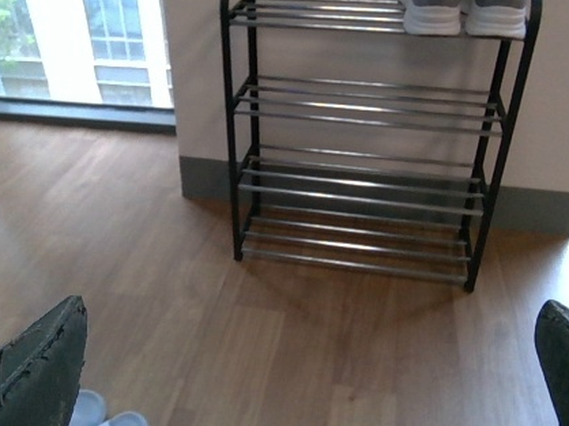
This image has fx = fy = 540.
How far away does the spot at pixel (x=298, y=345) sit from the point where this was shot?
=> Estimated at 95.1 centimetres.
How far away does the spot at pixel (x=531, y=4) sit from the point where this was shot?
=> Estimated at 74.7 centimetres.
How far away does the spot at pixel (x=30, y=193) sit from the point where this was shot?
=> Estimated at 133.8 centimetres.
